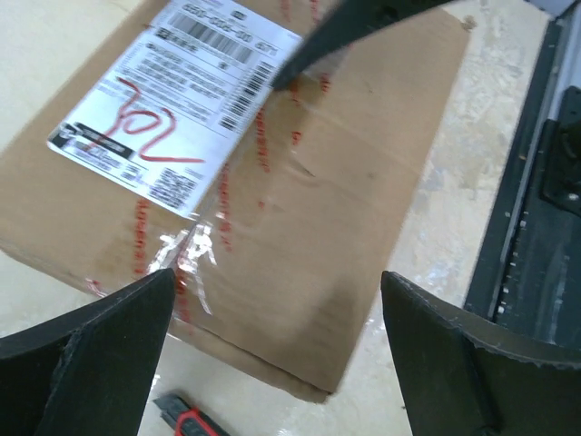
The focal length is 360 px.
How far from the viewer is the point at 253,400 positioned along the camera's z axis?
31.7cm

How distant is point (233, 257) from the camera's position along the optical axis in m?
0.162

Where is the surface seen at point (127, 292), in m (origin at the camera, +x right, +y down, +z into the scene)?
(-0.054, 0.023, 0.113)

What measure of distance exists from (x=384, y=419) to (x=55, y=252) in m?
0.315

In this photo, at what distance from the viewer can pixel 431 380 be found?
95 mm

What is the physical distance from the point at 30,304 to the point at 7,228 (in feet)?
0.664

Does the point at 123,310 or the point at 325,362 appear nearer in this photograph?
the point at 123,310

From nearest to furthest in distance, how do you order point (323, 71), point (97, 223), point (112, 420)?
point (112, 420)
point (97, 223)
point (323, 71)

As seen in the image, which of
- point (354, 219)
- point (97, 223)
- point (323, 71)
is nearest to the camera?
point (97, 223)

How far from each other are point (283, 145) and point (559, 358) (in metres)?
0.147

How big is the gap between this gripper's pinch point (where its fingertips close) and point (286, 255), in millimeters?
21

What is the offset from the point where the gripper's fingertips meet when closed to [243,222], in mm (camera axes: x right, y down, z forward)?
(-17, -24, 20)

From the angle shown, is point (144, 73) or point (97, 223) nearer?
point (97, 223)

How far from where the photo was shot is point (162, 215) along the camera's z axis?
163mm

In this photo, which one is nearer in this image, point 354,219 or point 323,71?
point 354,219

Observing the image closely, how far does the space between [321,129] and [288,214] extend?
2.09 inches

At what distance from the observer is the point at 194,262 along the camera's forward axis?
15.8 cm

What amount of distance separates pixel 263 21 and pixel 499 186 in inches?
14.63

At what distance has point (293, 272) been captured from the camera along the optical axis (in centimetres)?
16.6

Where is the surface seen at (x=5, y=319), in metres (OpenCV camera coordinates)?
(-0.249, 0.084, 0.299)

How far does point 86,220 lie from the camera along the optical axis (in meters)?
0.157

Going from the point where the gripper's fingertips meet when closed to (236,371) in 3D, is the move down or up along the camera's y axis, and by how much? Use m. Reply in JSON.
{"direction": "down", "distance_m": 0.113}

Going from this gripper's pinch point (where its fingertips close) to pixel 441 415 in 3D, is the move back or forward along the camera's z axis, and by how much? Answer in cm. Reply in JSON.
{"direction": "back", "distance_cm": 6.0}

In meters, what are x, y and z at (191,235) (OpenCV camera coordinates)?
(-0.048, 0.007, 0.162)

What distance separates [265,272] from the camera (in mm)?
163

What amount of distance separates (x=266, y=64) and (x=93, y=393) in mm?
175

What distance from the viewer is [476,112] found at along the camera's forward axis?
473mm
